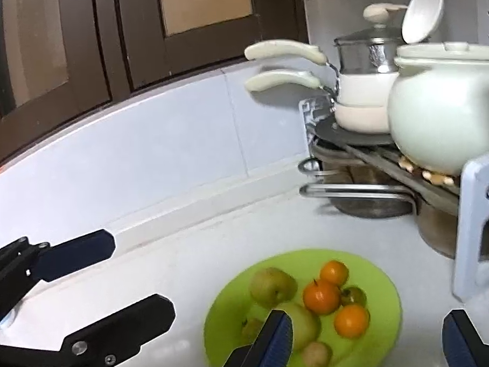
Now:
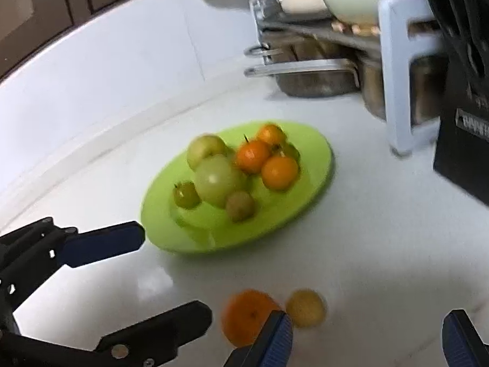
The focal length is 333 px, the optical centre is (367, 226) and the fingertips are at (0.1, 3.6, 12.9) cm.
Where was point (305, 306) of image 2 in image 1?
out of view
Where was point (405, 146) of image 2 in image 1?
[468, 294]
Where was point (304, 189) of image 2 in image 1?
[375, 336]
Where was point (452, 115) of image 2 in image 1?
out of view
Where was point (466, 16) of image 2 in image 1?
out of view
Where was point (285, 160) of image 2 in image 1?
[356, 308]
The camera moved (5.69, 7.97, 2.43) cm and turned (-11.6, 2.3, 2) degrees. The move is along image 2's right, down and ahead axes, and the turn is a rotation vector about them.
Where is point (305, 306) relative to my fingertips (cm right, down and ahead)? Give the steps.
In image 1: out of view, so can't triangulate
Depth by eye ≈ 20.6 cm
Right of the camera ≈ -4.0 cm
Down from the camera ≈ 5.1 cm
Offset = (right, down, depth) - fingertips = (-4.0, 5.1, 20.6) - (0.1, 3.6, 12.9) = (-4.1, 1.5, 7.7) cm
Between the fingers? no
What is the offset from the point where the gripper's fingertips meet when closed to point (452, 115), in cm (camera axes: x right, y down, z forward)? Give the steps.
In image 1: out of view, so can't triangulate
Depth by eye ≈ 27.4 cm
Right of the camera ≈ 7.4 cm
Down from the camera ≈ -9.7 cm
Offset = (right, down, depth) - fingertips = (7.4, -9.7, 27.4) - (0.1, 3.6, 12.9) = (7.3, -13.3, 14.5) cm
Between the fingers? no
